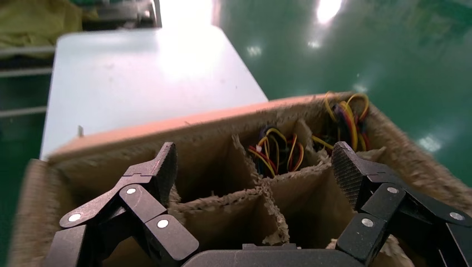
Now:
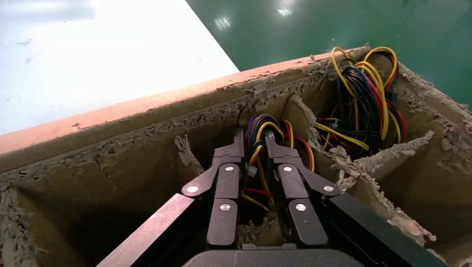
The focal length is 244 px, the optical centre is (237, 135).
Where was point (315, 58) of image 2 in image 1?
[316, 97]
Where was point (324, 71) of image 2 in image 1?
[321, 105]
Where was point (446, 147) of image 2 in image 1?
[393, 158]
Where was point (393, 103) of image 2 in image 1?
[363, 129]
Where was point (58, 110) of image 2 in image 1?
[130, 117]
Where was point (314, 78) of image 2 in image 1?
[314, 109]
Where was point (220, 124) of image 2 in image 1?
[255, 131]
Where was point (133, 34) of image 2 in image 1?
[187, 64]
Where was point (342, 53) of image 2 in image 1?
[333, 95]
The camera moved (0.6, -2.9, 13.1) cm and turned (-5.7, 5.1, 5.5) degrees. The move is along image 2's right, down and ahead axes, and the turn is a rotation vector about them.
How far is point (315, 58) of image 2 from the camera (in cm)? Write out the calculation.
Same point in image 1: (316, 97)
Lens distortion: small
Without the rotation = (316, 97) rotated by (5.7, -5.1, -5.5) degrees = (289, 66)
Disparity in x = 289 − 315 = -26 px
Pixels from centre = 289 − 237 = 52 px
Depth = (focal length × move right − pixels from centre × move ahead) / disparity = (244 × 0.6 − 52 × 13.1) / (-26) = (146.4 − 681.2) / (-26) = -534.8 / (-26) = 20.6 cm
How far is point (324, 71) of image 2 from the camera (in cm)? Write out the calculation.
Same point in image 1: (321, 105)
Lens distortion: small
Without the rotation = (321, 105) rotated by (5.7, -5.1, -5.5) degrees = (294, 74)
Disparity in x = 294 − 324 = -30 px
Pixels from centre = 294 − 237 = 57 px
Depth = (focal length × move right − pixels from centre × move ahead) / disparity = (244 × 0.6 − 57 × 13.1) / (-30) = (146.4 − 746.7) / (-30) = -600.3 / (-30) = 20.0 cm
